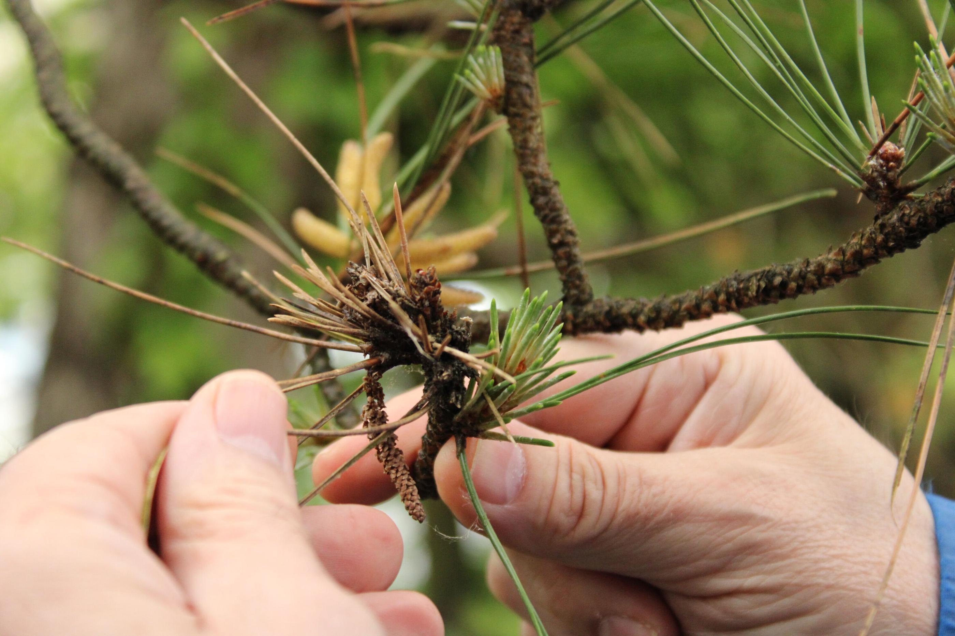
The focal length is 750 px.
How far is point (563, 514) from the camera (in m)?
0.183
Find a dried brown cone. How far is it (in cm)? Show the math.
Position in the image: (391, 449)
Edge pixels: (366, 374), (419, 521)
Apparent span = sqrt((419 - 366)**2 + (521 - 374)**2) = 156 px
Physical span ~ 3.1 cm
Distance = focal length * physical span / apparent span = 750 * 3.1 / 156 = 14.9 cm
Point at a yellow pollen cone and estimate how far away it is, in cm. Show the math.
Position in the image: (455, 242)
Edge pixels: (411, 256), (503, 219)
Apparent span = sqrt((503 - 411)**2 + (256 - 219)**2) = 99 px
Physical span ~ 2.6 cm
Distance = focal length * physical span / apparent span = 750 * 2.6 / 99 = 19.7 cm
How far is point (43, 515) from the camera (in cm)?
11.6
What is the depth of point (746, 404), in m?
0.226
